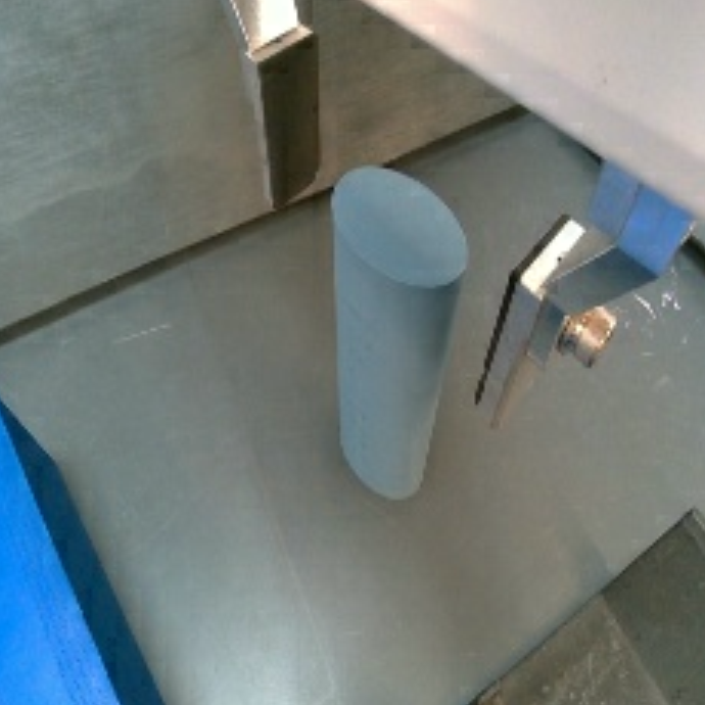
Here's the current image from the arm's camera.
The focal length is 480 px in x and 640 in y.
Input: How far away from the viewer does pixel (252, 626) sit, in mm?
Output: 180mm.
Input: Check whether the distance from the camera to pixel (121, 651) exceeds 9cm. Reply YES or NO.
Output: YES.
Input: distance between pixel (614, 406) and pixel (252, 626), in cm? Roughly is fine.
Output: Close to 18cm.
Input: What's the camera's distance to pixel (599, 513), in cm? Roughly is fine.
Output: About 20cm from the camera.
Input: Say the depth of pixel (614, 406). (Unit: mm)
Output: Maybe 224mm.
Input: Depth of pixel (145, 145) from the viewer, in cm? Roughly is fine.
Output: The camera is 25cm from pixel (145, 145).
